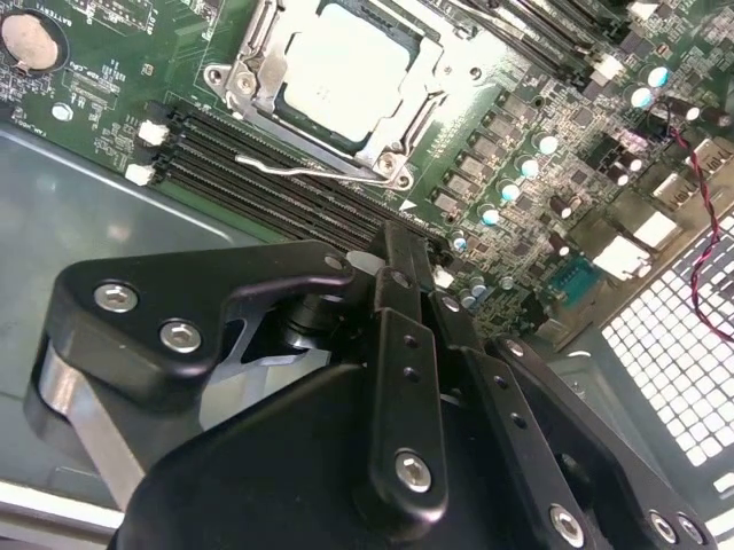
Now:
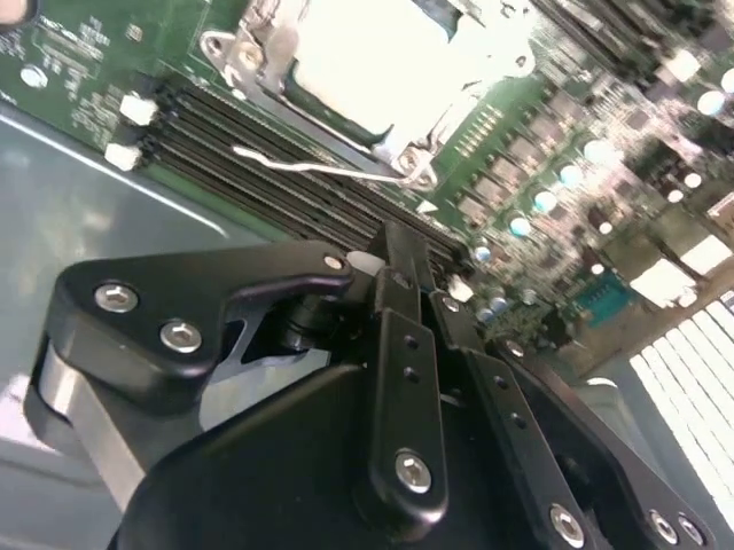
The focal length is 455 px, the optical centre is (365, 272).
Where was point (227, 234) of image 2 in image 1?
[231, 239]
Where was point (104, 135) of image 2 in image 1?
[122, 159]
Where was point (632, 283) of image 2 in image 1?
[595, 260]
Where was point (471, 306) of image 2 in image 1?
[456, 294]
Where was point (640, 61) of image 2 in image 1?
[576, 66]
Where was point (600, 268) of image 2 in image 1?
[566, 250]
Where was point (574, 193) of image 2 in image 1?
[535, 183]
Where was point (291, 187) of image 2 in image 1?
[286, 193]
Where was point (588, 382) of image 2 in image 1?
[566, 355]
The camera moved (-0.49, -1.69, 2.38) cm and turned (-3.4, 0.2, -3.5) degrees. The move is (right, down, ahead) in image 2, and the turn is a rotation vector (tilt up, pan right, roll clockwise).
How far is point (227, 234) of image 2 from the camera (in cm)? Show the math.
In image 1: (231, 239)
Lens distortion: small
Corrected for the turn = (231, 239) rotated by (3.4, -0.2, 3.5) degrees = (231, 203)
Disparity in y = 203 - 234 = -31 px
Pixels from centre = 203 - 272 = -69 px
Depth = (focal length * move down - pixels from centre * move ahead) / disparity = (455 * (-1.69) - (-69) * 2.38) / (-31) = (-768.95 - (-164.22)) / (-31) = -604.73 / (-31) = 19.5 cm
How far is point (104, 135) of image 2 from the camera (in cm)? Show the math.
In image 1: (122, 159)
Lens distortion: small
Corrected for the turn = (122, 159) rotated by (3.4, -0.2, 3.5) degrees = (124, 115)
Disparity in x = 124 - 104 = 20 px
Pixels from centre = 124 - 365 = -241 px
Depth = (focal length * move right - pixels from centre * move ahead) / disparity = (455 * (-0.49) - (-241) * 2.38) / 20 = (-222.95 - (-573.58)) / 20 = 350.63 / 20 = 17.5 cm
